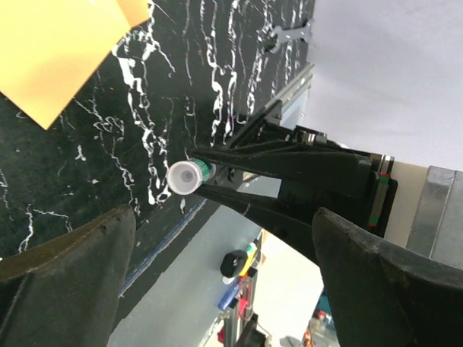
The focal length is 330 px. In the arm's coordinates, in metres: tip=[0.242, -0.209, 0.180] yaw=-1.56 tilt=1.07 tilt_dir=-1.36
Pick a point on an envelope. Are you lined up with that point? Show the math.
Envelope: pixel (34, 31)
Spot straight below the gripper: (1, 113)
Error right in the image ≈ 0.039 m
Error up in the image ≈ 0.042 m
Image right, in the arm's axes = (cos(yaw), sin(yaw)) = (cos(-1.56), sin(-1.56)) = (0.011, -1.000)
Image up, in the arm's axes = (-sin(yaw), cos(yaw)) = (1.000, 0.011)
Move = error right × image right + error up × image up = 0.039 × (0.011, -1.000) + 0.042 × (1.000, 0.011) = (0.042, -0.039) m
New position = tip + move = (0.242, -0.209) + (0.042, -0.039) = (0.284, -0.248) m
Distance to move = √(0.042² + (-0.039)²) = 0.057 m
Lined up (within 0.02 m)? 0.057 ≥ 0.02, so no
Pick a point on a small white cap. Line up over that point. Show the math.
Small white cap: pixel (184, 172)
Spot straight below the gripper: (1, 113)
Error right in the image ≈ 0.028 m
Error up in the image ≈ -0.017 m
Image right, in the arm's axes = (cos(yaw), sin(yaw)) = (cos(-1.56), sin(-1.56)) = (0.011, -1.000)
Image up, in the arm's axes = (-sin(yaw), cos(yaw)) = (1.000, 0.011)
Move = error right × image right + error up × image up = 0.028 × (0.011, -1.000) + (-0.017) × (1.000, 0.011) = (-0.017, -0.028) m
New position = tip + move = (0.242, -0.209) + (-0.017, -0.028) = (0.225, -0.237) m
Distance to move = √((-0.017)² + (-0.028)²) = 0.033 m
Already lined up (within 0.02 m)? 0.033 ≥ 0.02, so no
